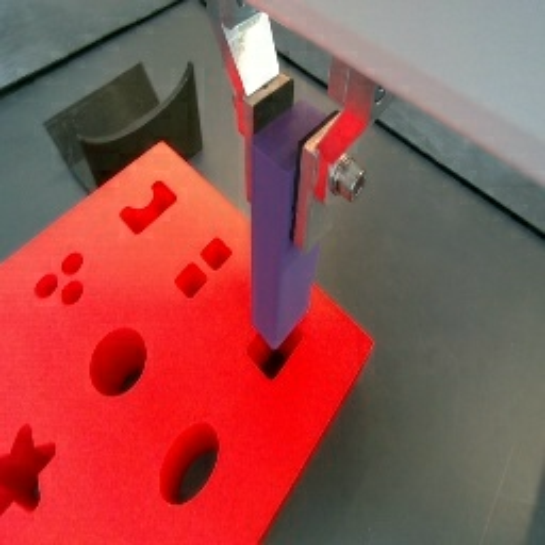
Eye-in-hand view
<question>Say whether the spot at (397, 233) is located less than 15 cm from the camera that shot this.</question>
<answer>no</answer>
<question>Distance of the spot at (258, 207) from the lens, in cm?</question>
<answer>roughly 13.8 cm</answer>
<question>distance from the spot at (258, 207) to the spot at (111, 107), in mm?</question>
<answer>roughly 307 mm</answer>
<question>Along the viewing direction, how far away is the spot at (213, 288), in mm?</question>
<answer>roughly 237 mm</answer>
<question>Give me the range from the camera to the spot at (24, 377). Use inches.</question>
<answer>roughly 8.1 in</answer>
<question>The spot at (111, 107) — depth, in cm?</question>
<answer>roughly 36.6 cm</answer>
